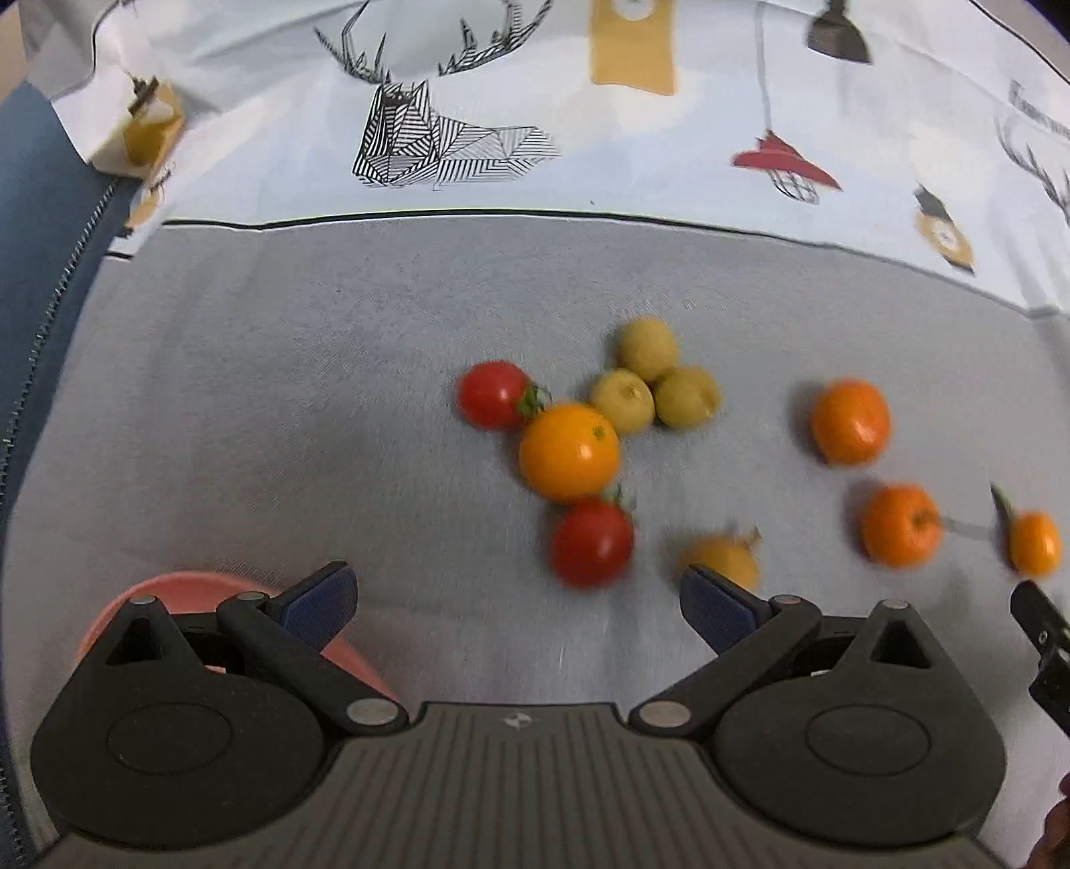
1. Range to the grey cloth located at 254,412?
~210 millimeters
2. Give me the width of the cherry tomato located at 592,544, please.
~29 millimeters
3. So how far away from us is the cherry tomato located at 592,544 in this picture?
~169 millimeters
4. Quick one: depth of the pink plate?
~162 millimeters
